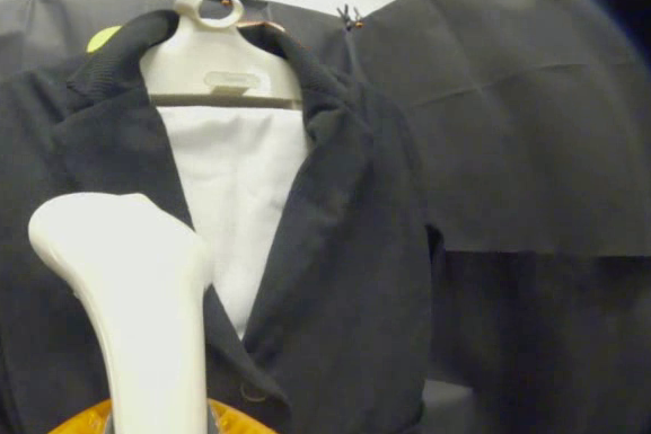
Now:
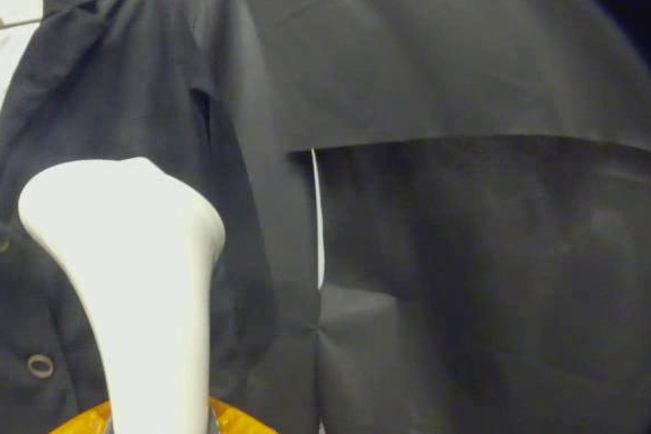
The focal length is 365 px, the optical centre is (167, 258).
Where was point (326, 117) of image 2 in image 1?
[448, 221]
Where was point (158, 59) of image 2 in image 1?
[409, 189]
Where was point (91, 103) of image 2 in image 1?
[365, 238]
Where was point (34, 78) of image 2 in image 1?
[321, 203]
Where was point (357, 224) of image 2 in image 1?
[454, 321]
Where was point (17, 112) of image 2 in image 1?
[304, 242]
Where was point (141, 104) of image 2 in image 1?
[401, 244]
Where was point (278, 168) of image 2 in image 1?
hidden
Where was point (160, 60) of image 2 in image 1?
[410, 190]
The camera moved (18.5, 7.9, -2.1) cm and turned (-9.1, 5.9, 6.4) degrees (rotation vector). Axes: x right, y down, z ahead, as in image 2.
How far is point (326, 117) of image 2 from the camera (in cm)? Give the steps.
Same point in image 1: (448, 221)
Lens distortion: too large to triangulate
Depth by eye ≈ 63.8 cm
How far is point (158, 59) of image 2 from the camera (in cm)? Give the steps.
Same point in image 1: (409, 189)
Lens distortion: too large to triangulate
Depth by eye ≈ 29.1 cm
